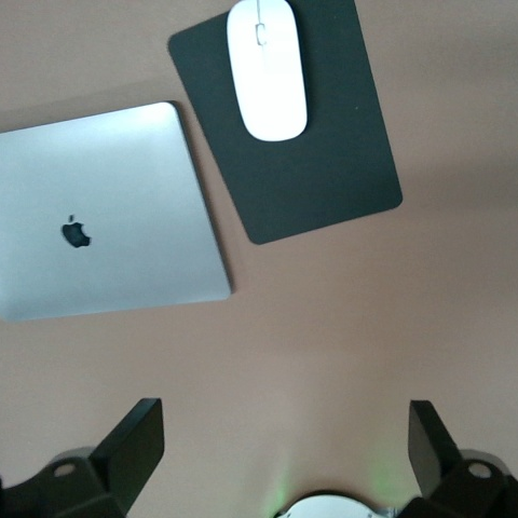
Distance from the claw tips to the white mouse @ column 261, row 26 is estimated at 12.0 in.
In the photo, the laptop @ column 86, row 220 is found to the left of the gripper.
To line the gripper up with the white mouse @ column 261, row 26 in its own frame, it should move 1.2 in left and 9.3 in up.
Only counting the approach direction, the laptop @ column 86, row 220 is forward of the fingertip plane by 11.1 in.
